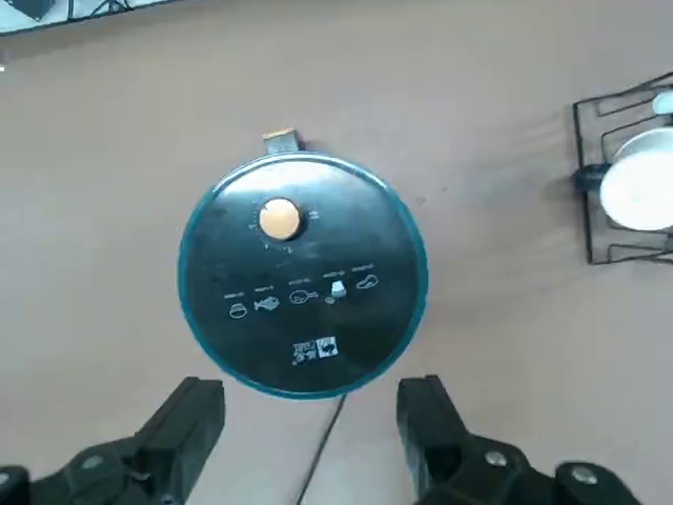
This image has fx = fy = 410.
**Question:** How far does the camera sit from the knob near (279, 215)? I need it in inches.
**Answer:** Roughly 12.2 inches

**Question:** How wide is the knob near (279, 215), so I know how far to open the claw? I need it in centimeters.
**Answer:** Roughly 3.3 centimeters

